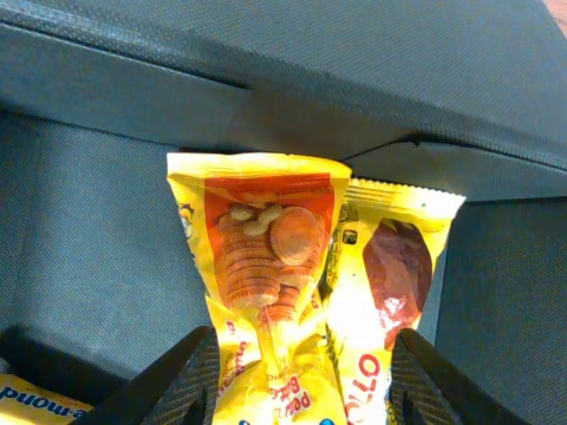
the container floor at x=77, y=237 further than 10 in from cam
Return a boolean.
False
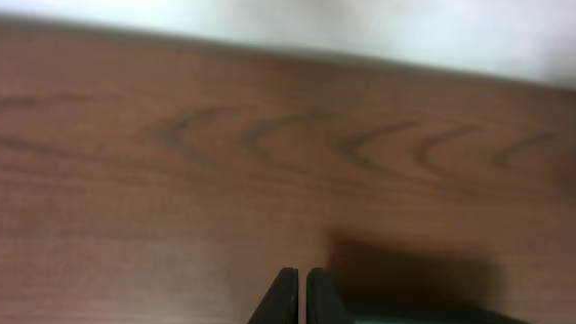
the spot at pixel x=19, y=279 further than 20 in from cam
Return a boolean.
False
